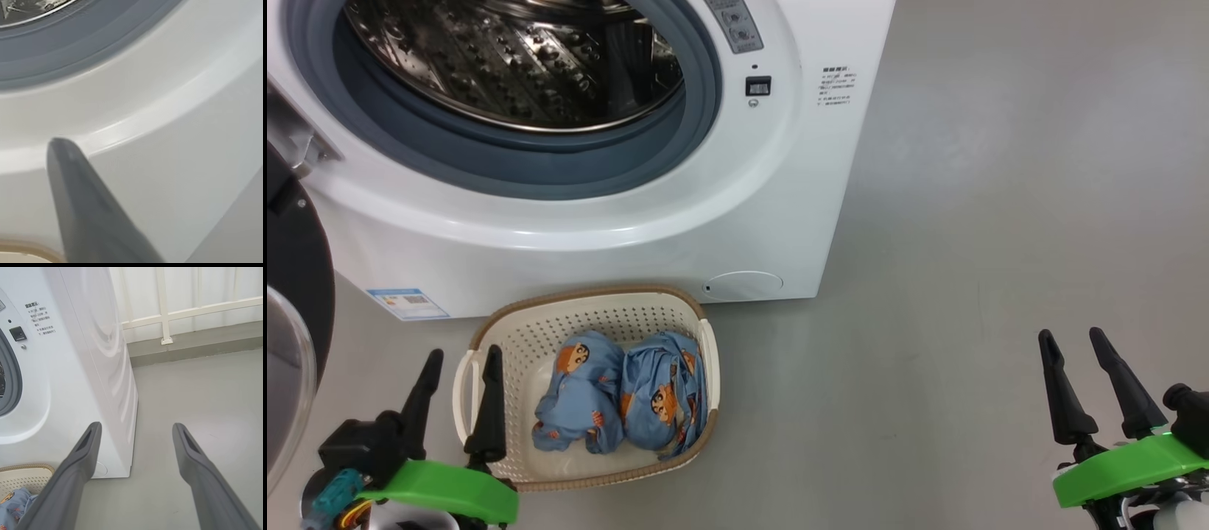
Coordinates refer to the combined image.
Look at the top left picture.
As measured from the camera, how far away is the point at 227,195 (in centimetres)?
51.2

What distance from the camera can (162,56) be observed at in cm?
37.2

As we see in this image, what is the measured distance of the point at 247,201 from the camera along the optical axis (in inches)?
31.83

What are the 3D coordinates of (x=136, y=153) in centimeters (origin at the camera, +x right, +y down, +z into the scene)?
(0.3, 1.9, 42.1)

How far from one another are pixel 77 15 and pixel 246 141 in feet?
0.645

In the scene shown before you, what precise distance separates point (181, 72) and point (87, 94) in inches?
2.90

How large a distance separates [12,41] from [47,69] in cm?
3.4

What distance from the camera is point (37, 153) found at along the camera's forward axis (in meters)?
0.398

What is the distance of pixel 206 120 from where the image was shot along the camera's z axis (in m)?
0.418

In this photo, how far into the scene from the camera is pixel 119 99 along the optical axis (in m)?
0.389

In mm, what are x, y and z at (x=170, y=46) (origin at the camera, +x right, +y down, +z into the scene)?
(29, -65, 368)

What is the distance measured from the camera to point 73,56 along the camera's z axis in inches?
13.48

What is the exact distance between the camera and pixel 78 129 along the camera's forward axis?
0.399 meters

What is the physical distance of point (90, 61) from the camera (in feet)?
1.158

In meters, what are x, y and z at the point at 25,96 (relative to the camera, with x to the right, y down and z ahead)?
(-0.080, -0.026, 0.359)
